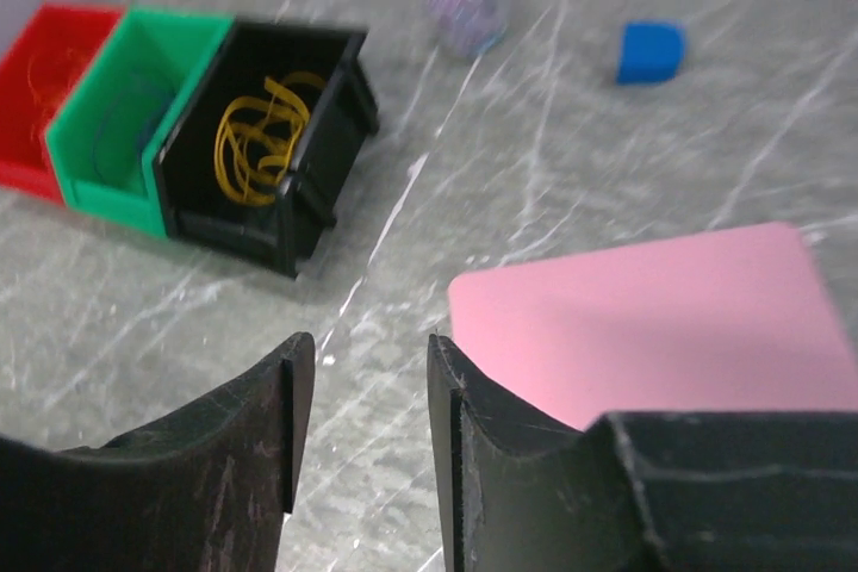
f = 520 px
whats the distance to the blue block from the gripper fingers
(a) 13.4 in (b) 58.7 in (c) 28.1 in
-> a
whats the distance to the green bin seen at (111, 125) from the gripper fingers
(a) 16.5 in (b) 9.9 in (c) 27.4 in (d) 45.5 in
-> a
whats the distance to the black bin seen at (333, 140) from the gripper fingers
(a) 6.4 in (b) 4.1 in (c) 9.9 in
-> c
whats the distance to the pink clipboard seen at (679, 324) from the gripper fingers
(a) 16.7 in (b) 29.0 in (c) 9.6 in
-> c
